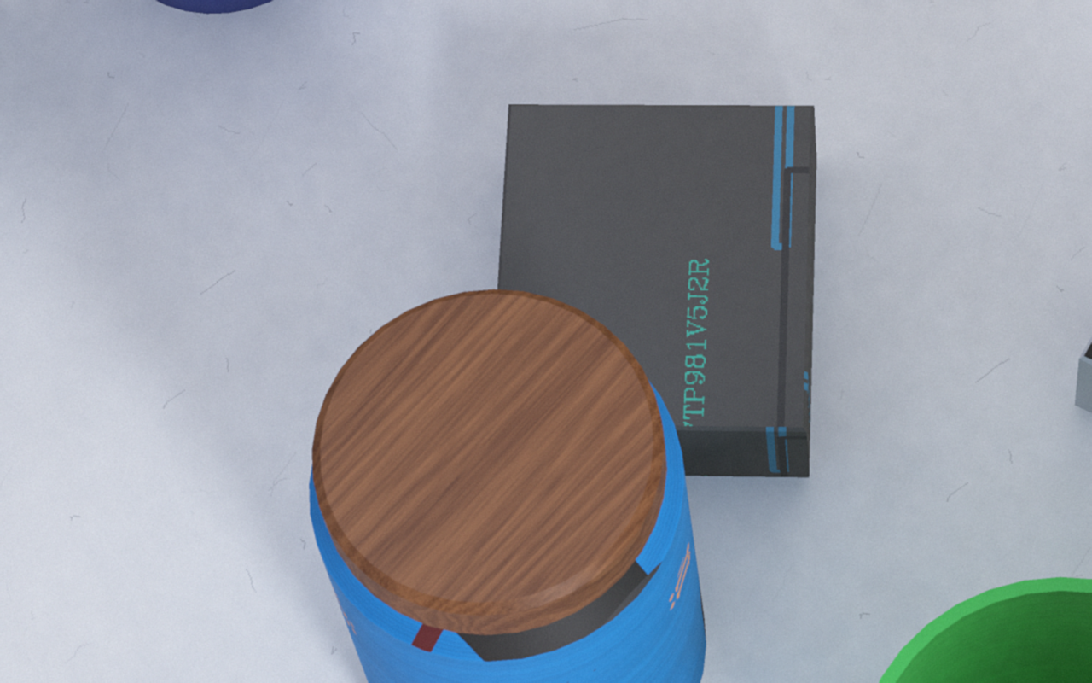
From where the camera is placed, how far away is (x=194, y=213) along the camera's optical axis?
3.136ft

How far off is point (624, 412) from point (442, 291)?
0.517ft

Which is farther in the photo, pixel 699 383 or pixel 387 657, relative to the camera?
pixel 699 383

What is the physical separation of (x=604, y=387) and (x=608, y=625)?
1.90 inches

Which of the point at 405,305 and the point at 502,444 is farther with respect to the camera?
the point at 405,305

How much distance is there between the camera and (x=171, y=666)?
907mm

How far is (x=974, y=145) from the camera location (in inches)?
37.23

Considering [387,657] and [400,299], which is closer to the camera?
[387,657]

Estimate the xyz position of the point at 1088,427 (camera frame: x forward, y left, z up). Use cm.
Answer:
(91.3, -12.6, -2.0)

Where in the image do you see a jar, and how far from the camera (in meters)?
(506, 501), 0.786 meters

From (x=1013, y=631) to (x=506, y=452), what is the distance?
0.117 m

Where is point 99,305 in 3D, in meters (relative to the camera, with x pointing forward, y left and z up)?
(0.948, 0.108, 0.009)

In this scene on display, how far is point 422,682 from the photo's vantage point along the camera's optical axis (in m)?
0.817

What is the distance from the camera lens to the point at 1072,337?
92.3 centimetres

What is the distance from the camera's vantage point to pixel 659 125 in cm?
92.3

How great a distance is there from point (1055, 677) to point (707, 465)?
0.338 feet

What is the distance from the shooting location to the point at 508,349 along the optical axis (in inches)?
31.47

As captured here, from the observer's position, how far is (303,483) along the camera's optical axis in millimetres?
924
